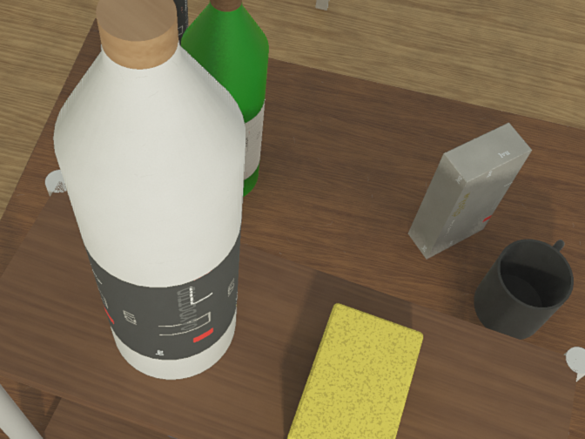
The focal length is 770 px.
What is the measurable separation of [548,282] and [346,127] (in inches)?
13.10

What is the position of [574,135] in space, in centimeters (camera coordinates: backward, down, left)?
(-106.1, -11.8, -39.4)

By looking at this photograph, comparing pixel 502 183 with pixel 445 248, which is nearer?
pixel 502 183

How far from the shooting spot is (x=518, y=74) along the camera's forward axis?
2046 millimetres

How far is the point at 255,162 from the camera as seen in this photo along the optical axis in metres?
0.924

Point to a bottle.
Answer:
(156, 190)

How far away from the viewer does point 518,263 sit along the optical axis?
0.911 metres

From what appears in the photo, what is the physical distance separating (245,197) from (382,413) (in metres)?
0.499

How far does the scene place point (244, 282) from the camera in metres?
0.587

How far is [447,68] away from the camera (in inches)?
80.08

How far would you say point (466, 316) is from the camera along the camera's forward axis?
910mm

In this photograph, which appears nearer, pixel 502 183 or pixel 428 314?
pixel 428 314

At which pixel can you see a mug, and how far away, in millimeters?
(528, 282), 934 millimeters

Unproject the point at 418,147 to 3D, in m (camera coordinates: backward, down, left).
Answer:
(-1.027, -0.096, -0.169)

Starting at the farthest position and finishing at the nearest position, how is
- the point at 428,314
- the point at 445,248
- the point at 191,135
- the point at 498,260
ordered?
the point at 445,248
the point at 498,260
the point at 428,314
the point at 191,135

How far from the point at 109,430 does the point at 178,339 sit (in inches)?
14.36

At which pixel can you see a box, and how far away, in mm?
(467, 189), 810 mm

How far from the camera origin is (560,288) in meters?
0.872

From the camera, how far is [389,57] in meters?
2.034

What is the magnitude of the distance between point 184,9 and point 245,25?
0.907 ft
